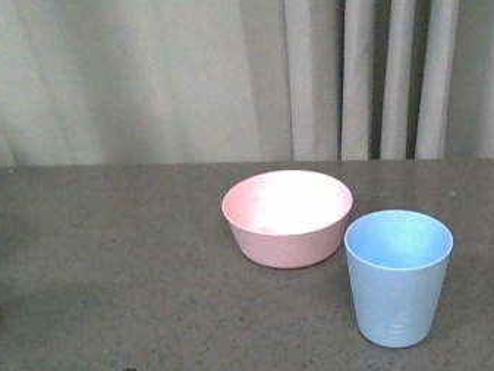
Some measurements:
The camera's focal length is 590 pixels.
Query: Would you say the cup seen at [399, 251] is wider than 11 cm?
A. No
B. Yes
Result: A
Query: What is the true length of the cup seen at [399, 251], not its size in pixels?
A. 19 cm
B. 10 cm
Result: B
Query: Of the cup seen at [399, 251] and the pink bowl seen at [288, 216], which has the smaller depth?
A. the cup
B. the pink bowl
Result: A
